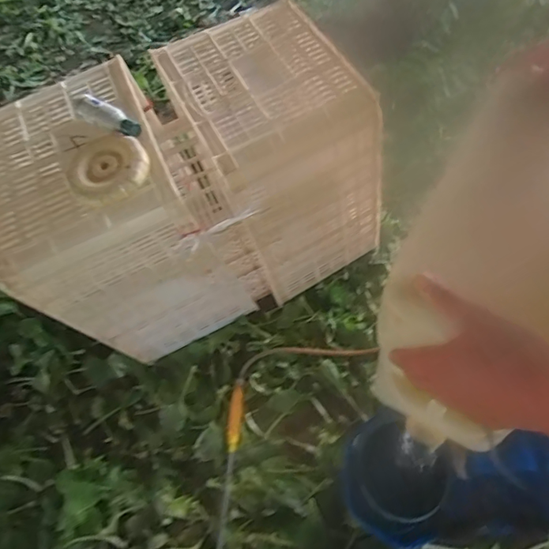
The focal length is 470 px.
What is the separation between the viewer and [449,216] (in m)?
0.472

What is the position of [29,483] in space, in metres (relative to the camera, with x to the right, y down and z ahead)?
(-0.560, 0.477, 1.205)

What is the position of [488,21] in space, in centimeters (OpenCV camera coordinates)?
(86.2, -101.7, 174.2)

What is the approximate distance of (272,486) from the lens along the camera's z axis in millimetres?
1133

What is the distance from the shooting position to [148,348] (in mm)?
1215

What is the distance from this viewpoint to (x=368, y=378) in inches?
46.47

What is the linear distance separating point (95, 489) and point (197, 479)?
8.93 inches

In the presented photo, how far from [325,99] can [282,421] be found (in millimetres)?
752

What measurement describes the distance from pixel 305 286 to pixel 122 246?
0.557 m

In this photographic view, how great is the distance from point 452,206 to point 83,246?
0.611 m

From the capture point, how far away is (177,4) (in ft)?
7.108

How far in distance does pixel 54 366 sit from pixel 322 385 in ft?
2.423

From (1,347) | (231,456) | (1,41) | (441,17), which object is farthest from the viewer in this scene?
(1,41)

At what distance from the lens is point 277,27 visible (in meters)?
0.962

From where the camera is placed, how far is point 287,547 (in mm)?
1078

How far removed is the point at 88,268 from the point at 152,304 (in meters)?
0.221

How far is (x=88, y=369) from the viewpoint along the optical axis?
139.2 cm

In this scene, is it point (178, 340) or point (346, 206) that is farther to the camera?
point (178, 340)

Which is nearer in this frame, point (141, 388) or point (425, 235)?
point (425, 235)

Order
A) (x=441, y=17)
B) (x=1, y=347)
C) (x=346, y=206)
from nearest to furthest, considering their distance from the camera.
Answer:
(x=346, y=206) → (x=1, y=347) → (x=441, y=17)

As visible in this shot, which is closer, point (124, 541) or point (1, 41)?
point (124, 541)

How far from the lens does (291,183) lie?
90.7 centimetres

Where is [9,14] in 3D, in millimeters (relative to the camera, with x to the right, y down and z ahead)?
(-1222, -1208, 2215)
